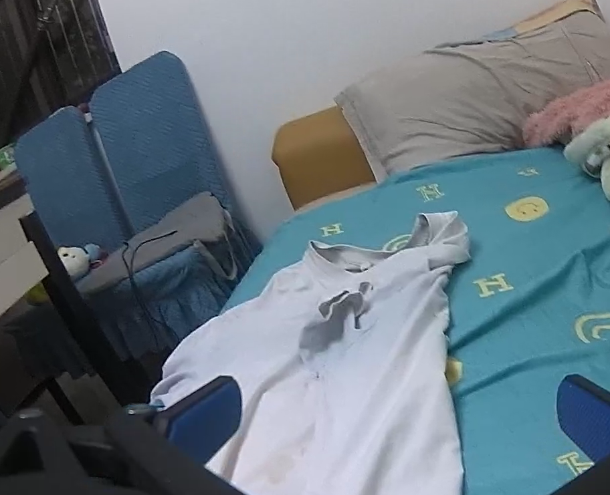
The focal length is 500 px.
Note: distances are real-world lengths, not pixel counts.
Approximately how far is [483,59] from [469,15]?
20.5cm

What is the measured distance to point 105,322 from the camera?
121.5 centimetres

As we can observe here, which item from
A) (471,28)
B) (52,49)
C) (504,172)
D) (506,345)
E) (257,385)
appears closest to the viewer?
(506,345)

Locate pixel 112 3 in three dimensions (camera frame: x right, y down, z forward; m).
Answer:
(-0.633, -0.748, 1.338)

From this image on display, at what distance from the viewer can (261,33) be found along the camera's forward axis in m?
1.264

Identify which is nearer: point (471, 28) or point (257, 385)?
point (257, 385)

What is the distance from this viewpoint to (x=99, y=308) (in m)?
1.198

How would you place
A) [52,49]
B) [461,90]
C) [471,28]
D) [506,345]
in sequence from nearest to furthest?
[506,345]
[461,90]
[471,28]
[52,49]

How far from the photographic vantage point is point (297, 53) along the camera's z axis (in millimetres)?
1261

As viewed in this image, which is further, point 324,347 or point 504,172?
point 504,172

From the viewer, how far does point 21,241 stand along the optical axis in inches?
32.54

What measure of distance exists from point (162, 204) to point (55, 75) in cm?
71.6

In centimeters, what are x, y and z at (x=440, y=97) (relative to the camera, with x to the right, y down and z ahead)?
(28.2, -32.7, 100.7)

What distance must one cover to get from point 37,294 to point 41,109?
80.2 cm

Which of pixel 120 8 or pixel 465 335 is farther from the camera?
pixel 120 8

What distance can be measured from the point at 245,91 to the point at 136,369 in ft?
2.658

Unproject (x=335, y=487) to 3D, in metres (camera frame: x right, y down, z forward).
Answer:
(0.018, 0.186, 0.355)

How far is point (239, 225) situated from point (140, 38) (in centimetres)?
65.5

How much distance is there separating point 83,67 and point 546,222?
5.113ft

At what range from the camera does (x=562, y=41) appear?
0.931 meters

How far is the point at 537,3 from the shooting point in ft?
3.393

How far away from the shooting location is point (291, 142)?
1.253 meters

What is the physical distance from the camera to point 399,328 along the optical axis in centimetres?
50.2
